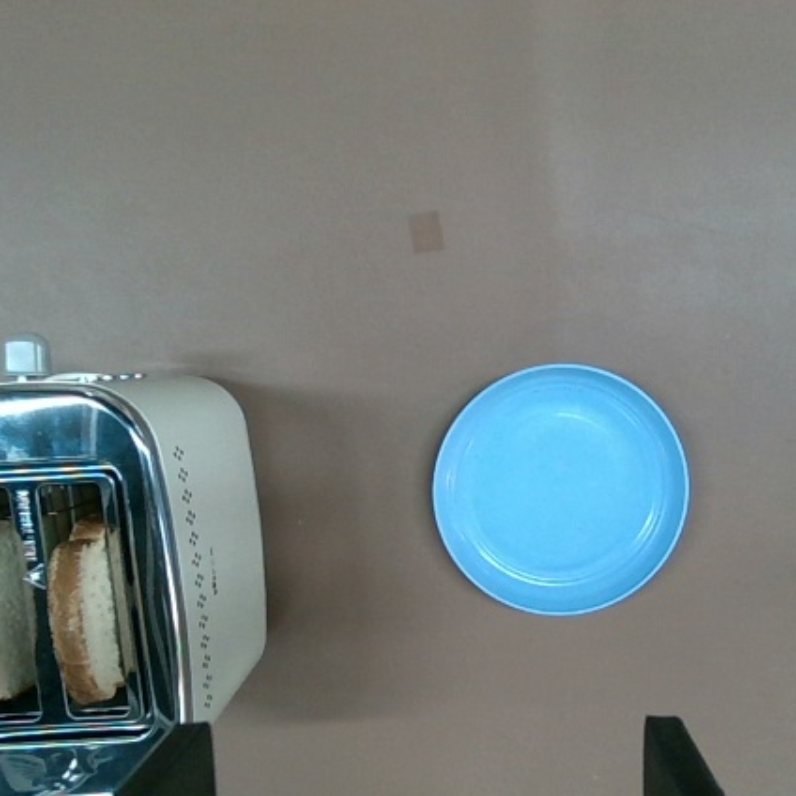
- What's the offset between my fingertips and the blue plate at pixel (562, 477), per axis of my own frame? Reply in plain English.
- 76 millimetres to the right, 10 millimetres up and 418 millimetres forward, relative to the hand.
- Is the gripper currently to the right of the toaster, so that it must move left? Return a boolean.
- True
- Along the gripper's pointing direction, how far is the fingertip plane from the toaster? Reply in plain English.
- 235 millimetres along the approach axis.
